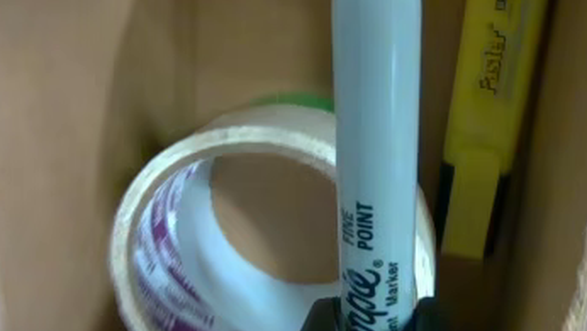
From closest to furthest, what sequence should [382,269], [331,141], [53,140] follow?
1. [382,269]
2. [331,141]
3. [53,140]

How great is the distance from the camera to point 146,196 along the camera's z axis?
16.2 centimetres

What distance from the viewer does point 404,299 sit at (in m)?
0.08

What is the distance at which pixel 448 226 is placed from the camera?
20.3cm

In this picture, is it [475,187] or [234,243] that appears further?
[234,243]

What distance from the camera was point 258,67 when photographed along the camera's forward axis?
21.7cm

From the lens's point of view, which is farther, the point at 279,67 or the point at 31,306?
the point at 279,67

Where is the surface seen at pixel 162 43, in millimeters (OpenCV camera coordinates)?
(-47, -45, 209)

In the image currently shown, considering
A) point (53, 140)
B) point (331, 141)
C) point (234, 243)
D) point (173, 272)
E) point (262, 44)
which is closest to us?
point (331, 141)

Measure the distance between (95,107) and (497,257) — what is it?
0.15 m

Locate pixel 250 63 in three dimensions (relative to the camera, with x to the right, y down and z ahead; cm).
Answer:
(-1.6, -4.0, 21.8)

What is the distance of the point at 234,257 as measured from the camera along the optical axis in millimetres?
244

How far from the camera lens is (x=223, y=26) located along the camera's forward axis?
8.54 inches

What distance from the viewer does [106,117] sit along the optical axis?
18.6 cm

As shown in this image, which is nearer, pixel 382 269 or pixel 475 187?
pixel 382 269

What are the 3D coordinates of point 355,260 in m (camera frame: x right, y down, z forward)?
(0.009, 0.014, 0.082)

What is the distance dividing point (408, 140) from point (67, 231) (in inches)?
5.15

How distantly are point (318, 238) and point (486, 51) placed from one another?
0.10 metres

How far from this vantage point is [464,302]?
22.2cm

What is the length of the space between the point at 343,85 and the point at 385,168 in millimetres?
13

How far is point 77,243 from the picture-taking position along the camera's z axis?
0.18 metres

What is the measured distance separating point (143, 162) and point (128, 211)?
0.05 metres

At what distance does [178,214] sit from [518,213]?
0.12 m
